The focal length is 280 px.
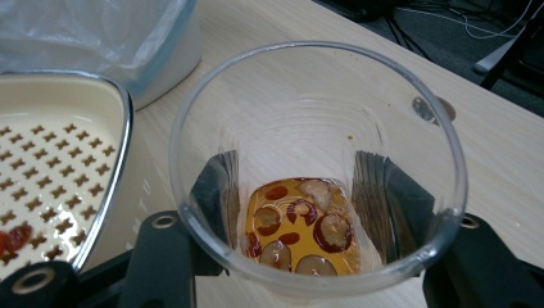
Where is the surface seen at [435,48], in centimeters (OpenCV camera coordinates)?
(89.6, -58.0, 150.2)

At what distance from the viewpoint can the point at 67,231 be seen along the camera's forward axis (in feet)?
0.424

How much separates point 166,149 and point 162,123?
37 mm

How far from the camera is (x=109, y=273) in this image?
63 millimetres

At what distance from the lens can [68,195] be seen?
0.140m

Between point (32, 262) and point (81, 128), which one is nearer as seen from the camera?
point (32, 262)

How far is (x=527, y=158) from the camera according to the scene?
0.295 meters

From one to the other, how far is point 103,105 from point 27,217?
0.067 meters

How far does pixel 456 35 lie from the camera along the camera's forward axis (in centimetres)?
158.6

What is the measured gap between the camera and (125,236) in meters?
0.127

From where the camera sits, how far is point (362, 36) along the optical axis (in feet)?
1.378

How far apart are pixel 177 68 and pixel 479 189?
0.344 m

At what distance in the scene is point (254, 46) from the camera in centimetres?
39.6

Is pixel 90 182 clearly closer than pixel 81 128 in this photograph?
Yes

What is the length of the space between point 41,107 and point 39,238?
0.083 meters

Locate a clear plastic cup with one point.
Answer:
[314,168]

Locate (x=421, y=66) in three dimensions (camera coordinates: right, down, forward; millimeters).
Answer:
(208, -123, 382)

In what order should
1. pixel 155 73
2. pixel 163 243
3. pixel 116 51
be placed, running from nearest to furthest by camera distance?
pixel 163 243 → pixel 116 51 → pixel 155 73
